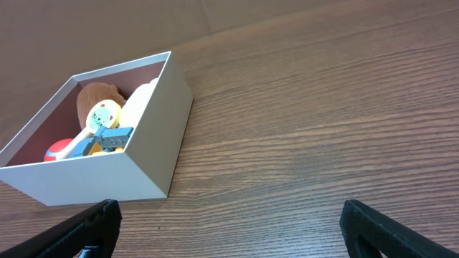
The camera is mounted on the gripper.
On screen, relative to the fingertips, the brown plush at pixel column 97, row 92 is higher.
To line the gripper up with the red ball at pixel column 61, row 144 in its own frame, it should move 0.23 metres left and 0.08 metres down.
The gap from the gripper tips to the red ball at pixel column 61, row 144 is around 0.32 metres.
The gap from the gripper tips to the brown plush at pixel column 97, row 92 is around 0.33 metres.
